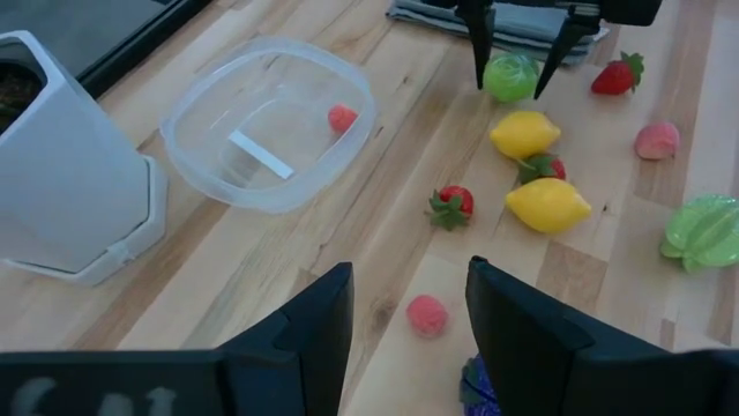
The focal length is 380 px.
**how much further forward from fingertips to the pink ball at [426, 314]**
12.8 centimeters along the approach axis.

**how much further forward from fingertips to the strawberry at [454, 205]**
18.3 centimeters along the approach axis.

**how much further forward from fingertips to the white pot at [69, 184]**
13.5 centimeters along the approach axis.

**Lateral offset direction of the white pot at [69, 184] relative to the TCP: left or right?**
Going by the photo, left.

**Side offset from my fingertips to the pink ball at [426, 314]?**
That's 2.7 centimeters right.

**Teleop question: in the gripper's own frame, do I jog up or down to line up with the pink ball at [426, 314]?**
You'd move down.

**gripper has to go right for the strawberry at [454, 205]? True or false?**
true

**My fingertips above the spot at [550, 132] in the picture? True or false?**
False.

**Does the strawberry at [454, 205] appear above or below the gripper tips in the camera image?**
The strawberry at [454, 205] appears above the gripper tips in the camera image.

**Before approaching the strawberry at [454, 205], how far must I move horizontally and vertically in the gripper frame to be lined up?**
You'd move 5.3 centimeters right and 4.0 centimeters down.

